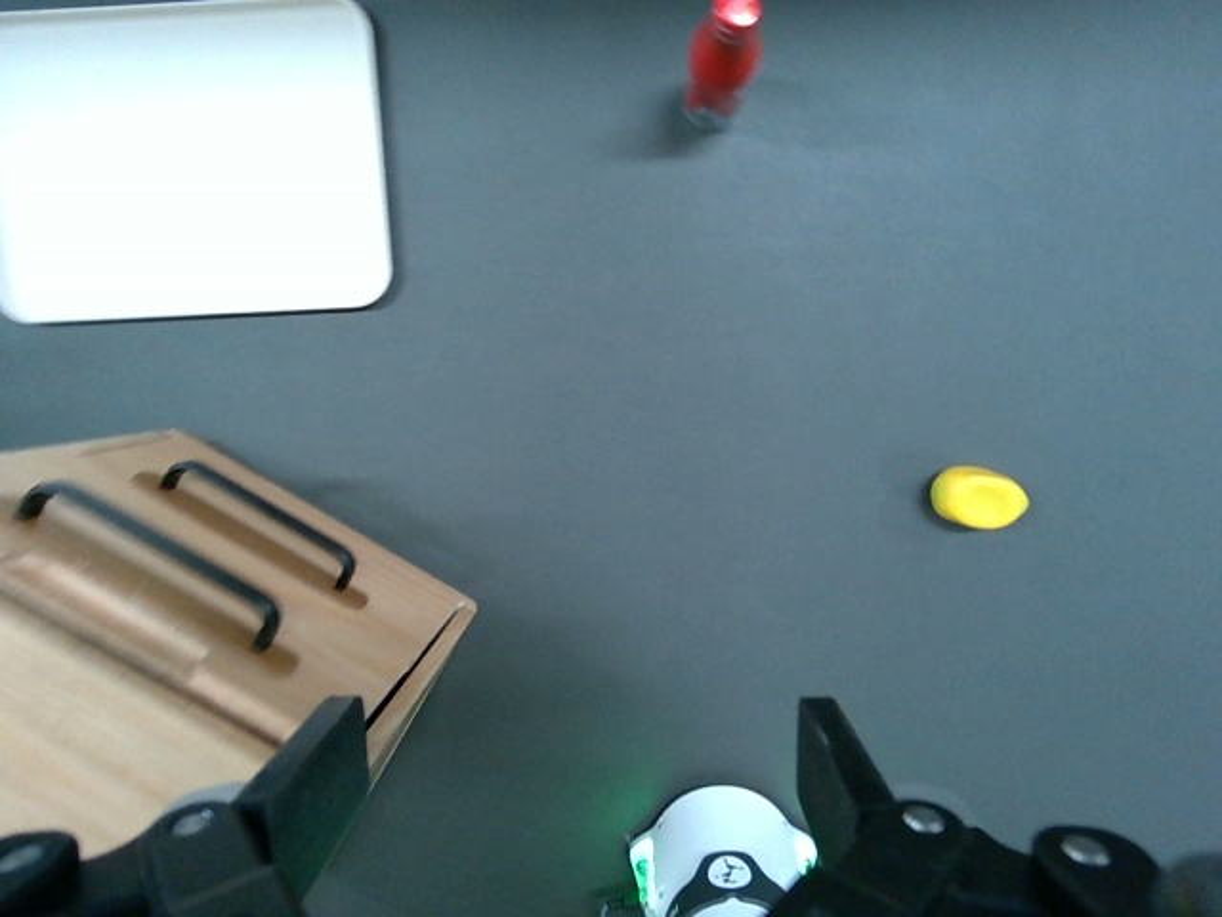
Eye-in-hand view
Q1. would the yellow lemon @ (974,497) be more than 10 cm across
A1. no

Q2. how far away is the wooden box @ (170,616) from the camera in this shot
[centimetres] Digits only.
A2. 40.9

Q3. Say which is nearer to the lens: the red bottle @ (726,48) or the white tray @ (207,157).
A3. red bottle

